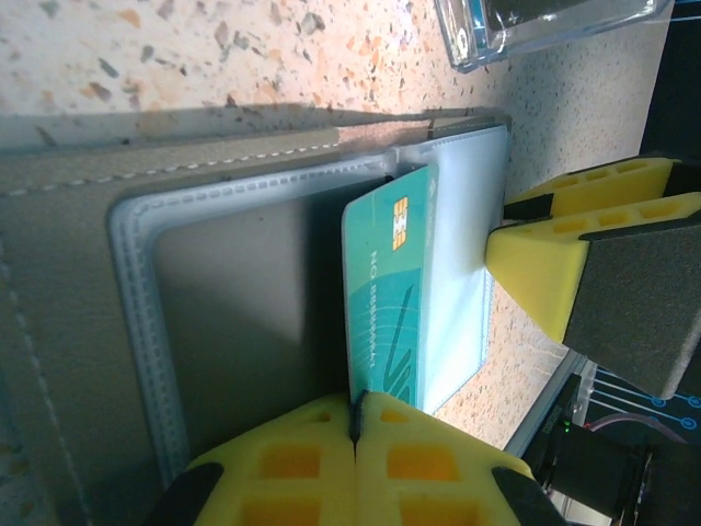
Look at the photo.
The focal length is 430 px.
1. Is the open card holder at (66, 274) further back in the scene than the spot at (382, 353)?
no
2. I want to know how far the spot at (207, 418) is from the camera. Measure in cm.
7.8cm
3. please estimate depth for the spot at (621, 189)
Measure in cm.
15.8cm
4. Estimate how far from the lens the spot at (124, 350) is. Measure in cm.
6.5cm
